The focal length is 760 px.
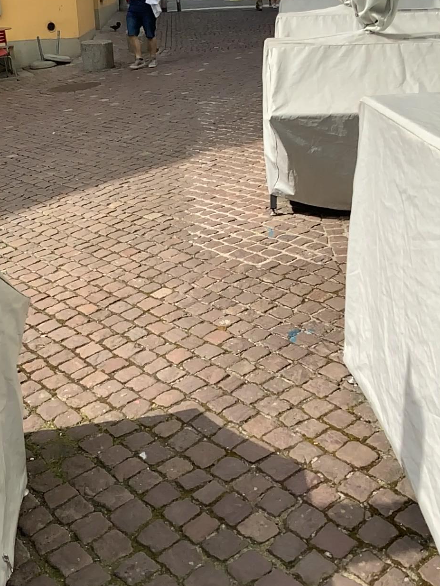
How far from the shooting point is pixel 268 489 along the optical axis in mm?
2219

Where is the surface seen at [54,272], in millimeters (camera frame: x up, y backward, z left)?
(108, -4017, 875)

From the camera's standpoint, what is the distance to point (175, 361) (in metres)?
2.97

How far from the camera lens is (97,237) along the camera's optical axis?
443 cm

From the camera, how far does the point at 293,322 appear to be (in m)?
3.15

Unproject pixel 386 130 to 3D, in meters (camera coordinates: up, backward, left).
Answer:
(0.45, -2.11, -0.46)

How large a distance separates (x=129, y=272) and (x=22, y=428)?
1387 mm

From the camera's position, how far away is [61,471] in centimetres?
240

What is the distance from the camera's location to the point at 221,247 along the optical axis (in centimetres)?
404

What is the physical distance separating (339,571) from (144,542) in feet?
1.76

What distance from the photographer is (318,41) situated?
412 cm

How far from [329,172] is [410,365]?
232 cm

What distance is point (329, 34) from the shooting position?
4.13 meters

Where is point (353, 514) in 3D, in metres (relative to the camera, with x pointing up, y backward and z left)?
(-0.61, -2.08, -0.37)

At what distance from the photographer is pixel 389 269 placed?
6.95 ft

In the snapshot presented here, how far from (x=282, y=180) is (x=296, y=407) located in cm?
201

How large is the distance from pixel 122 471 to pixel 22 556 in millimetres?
427
